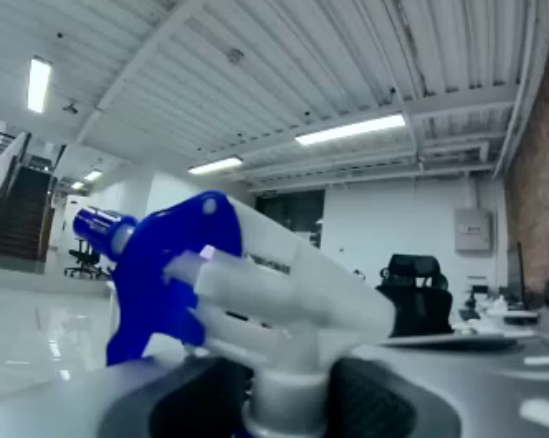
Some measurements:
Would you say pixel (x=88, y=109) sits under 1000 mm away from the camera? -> Nope.
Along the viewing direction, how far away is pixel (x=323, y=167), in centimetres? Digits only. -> 363.3
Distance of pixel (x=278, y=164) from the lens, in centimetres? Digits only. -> 353.9
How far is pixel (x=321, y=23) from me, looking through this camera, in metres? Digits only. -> 1.486
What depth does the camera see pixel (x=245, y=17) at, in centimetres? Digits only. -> 145.4
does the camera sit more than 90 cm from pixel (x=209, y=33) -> Yep.
